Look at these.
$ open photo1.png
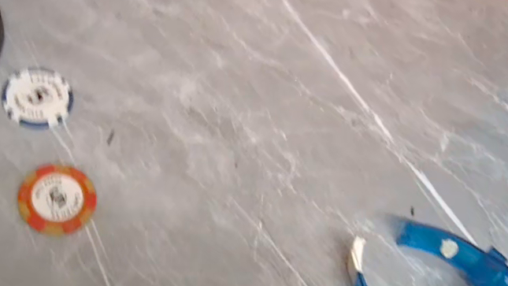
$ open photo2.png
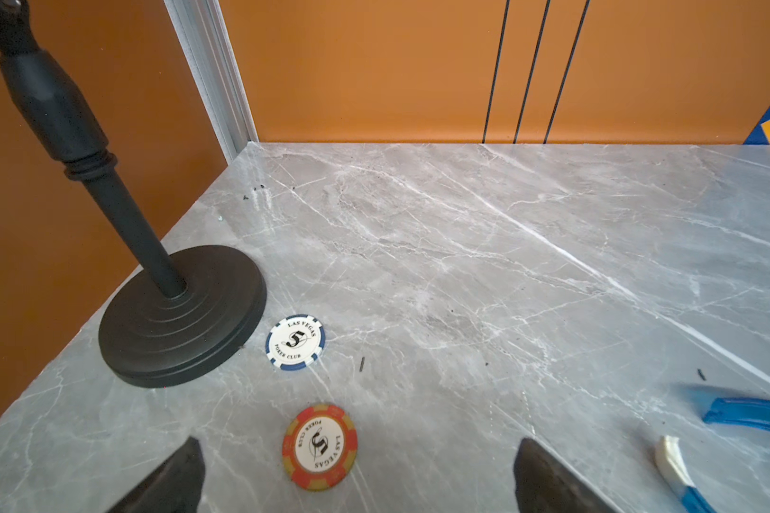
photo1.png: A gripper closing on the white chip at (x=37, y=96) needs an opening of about 4 centimeters.
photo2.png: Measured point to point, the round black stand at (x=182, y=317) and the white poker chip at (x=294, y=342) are 8 centimeters apart.
